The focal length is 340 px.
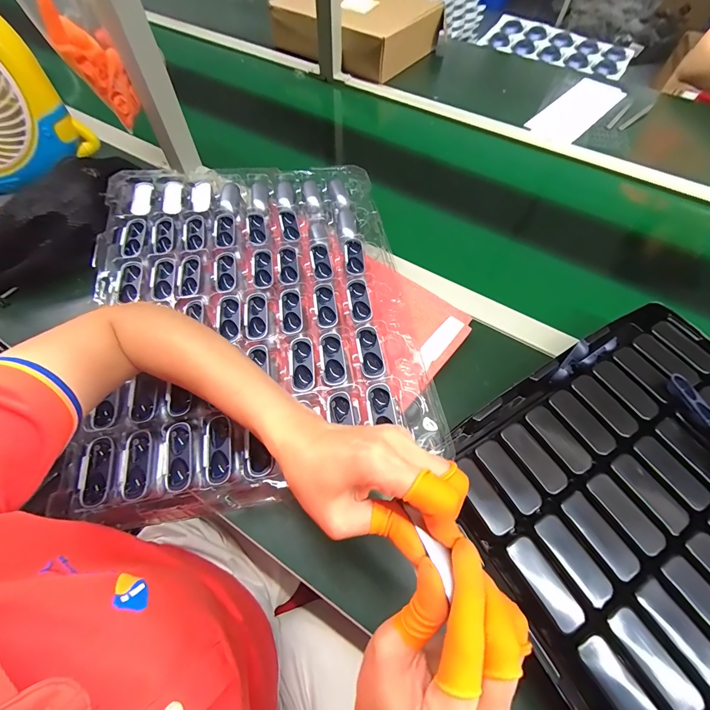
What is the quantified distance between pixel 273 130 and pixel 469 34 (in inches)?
44.29

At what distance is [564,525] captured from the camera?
0.28m

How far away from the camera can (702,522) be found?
0.896 feet

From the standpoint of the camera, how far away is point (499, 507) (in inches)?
11.12

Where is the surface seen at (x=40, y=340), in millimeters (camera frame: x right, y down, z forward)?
(-235, -11, 251)

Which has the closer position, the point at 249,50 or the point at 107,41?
the point at 107,41

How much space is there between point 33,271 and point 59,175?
0.414ft

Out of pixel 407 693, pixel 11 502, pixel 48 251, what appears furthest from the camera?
pixel 48 251

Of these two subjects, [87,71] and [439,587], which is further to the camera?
[87,71]

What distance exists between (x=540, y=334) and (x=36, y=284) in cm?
65.6

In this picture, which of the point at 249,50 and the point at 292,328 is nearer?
the point at 292,328

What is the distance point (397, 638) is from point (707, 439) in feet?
1.09

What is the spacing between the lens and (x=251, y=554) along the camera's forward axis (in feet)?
1.58

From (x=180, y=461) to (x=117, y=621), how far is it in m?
0.12

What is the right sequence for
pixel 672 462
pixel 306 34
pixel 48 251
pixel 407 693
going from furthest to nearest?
pixel 306 34 > pixel 48 251 > pixel 672 462 > pixel 407 693

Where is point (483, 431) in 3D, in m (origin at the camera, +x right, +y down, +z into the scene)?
(0.133, 0.080, 0.350)

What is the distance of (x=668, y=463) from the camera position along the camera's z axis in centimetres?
29.7

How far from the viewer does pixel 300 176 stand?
487mm

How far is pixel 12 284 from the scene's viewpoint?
1.434 ft

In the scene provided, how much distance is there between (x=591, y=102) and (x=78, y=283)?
1.03m

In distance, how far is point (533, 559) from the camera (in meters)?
0.26

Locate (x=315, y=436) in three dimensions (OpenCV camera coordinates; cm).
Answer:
(-2.5, 5.1, 21.1)

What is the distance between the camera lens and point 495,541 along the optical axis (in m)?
0.30
